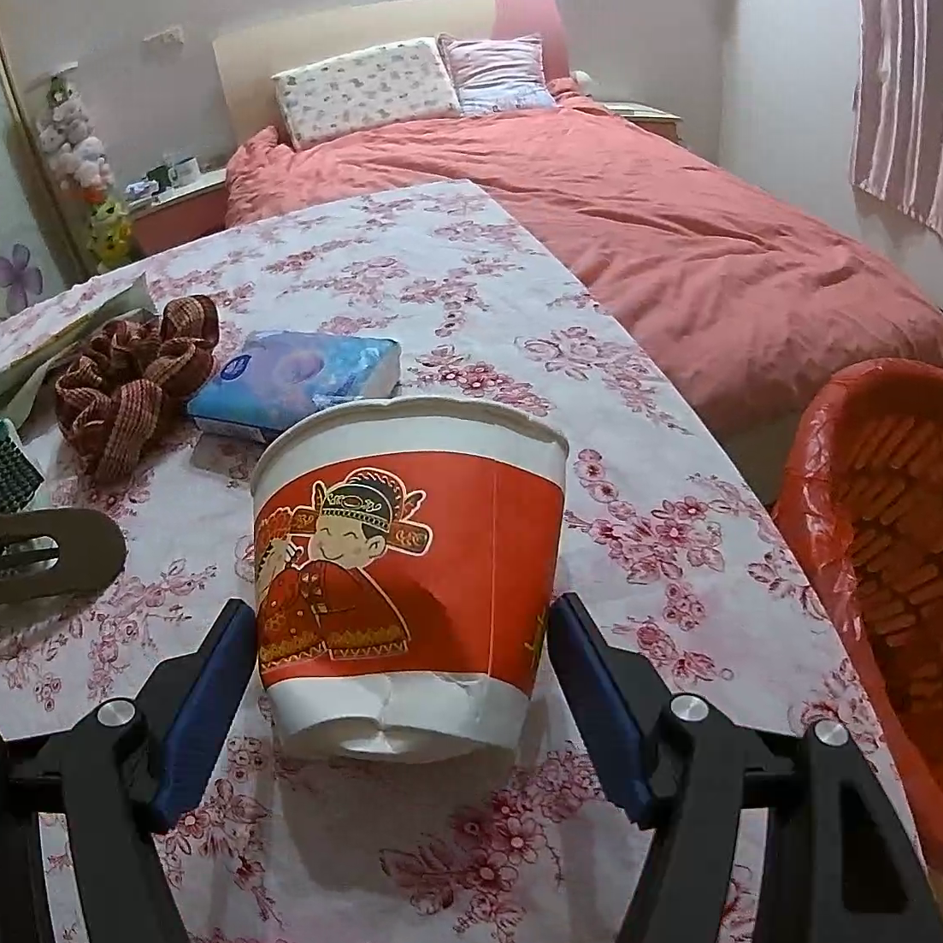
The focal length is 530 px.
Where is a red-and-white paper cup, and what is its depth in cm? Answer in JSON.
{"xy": [410, 579], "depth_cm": 9.9}
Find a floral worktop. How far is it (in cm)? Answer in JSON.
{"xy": [654, 532], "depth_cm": 14.8}
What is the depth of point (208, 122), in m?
1.679
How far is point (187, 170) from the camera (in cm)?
169.1
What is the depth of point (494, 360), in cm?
21.3
